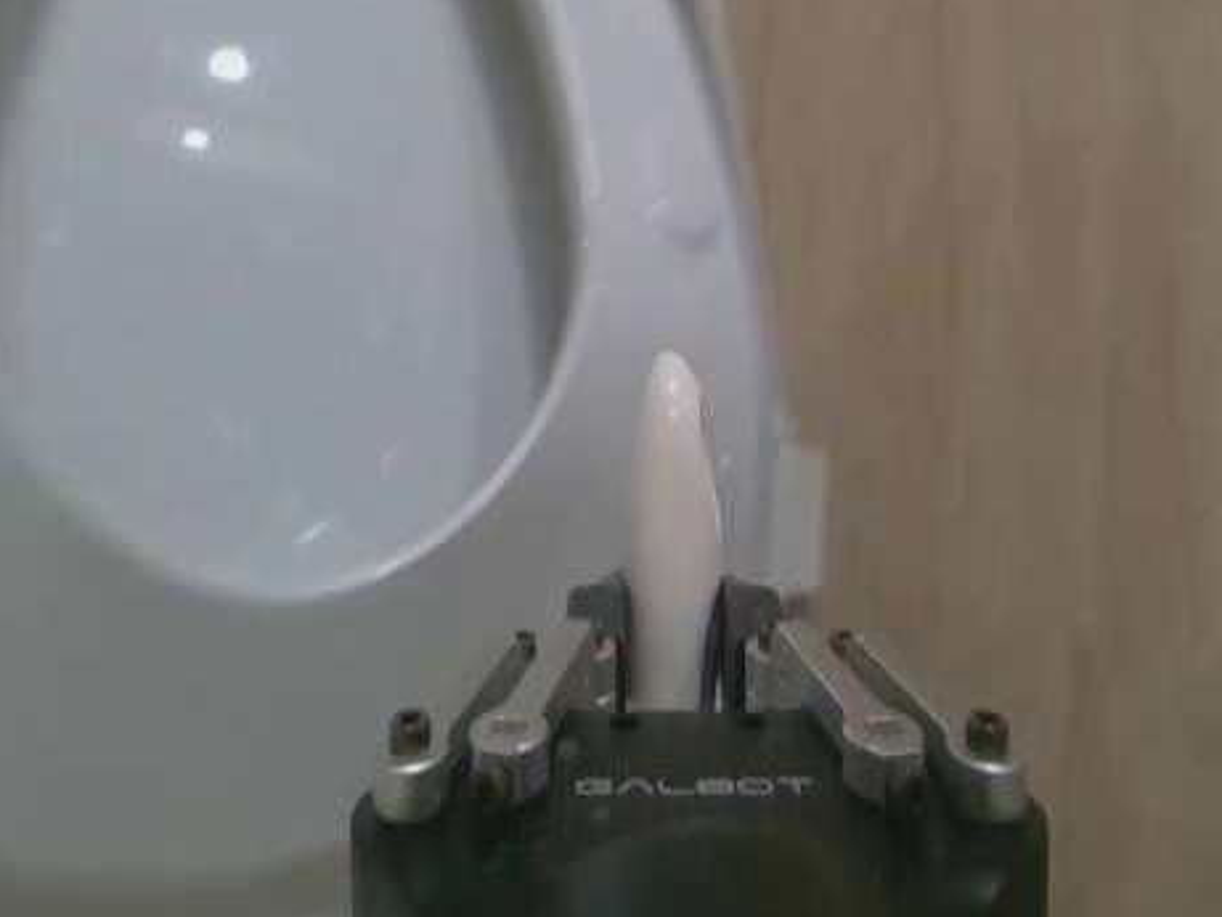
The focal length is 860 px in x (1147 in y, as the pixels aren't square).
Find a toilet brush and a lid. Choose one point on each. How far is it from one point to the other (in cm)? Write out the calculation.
Toilet brush: at (671, 481), depth ~ 18.7 cm
Lid: at (234, 223), depth ~ 30.9 cm
Difference in the image plane ~ 16.1 cm
Depth difference = 30.9 - 18.7 = 12.2 cm
Total distance = sqrt(difference in the image plane**2 + depth difference**2) = sqrt(16.1**2 + 12.2**2) = 20.2 cm
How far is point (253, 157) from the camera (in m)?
0.319
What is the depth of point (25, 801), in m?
0.220
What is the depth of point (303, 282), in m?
0.318
